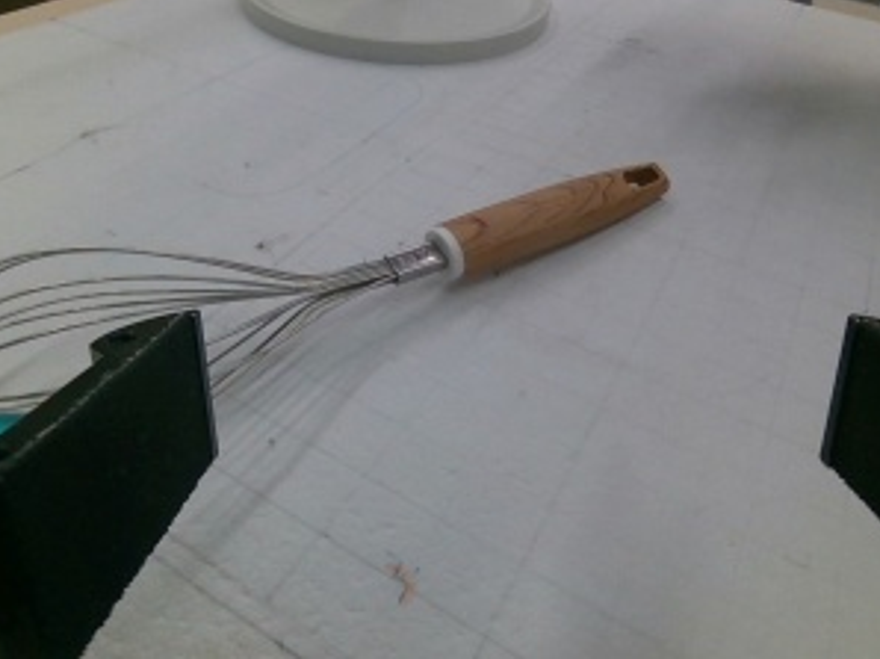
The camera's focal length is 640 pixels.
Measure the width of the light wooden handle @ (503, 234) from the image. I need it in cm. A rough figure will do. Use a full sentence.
The breadth of the light wooden handle @ (503, 234) is about 2 cm.
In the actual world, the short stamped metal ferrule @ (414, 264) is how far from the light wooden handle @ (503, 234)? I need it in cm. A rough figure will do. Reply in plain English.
Straight-line distance, the short stamped metal ferrule @ (414, 264) to the light wooden handle @ (503, 234): 3 cm.
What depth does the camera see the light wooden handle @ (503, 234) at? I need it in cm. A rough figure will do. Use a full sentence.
The camera sees the light wooden handle @ (503, 234) at a depth of 23 cm.
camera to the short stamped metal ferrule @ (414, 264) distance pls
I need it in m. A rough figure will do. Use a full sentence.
The short stamped metal ferrule @ (414, 264) lies at roughly 0.22 m from the camera.
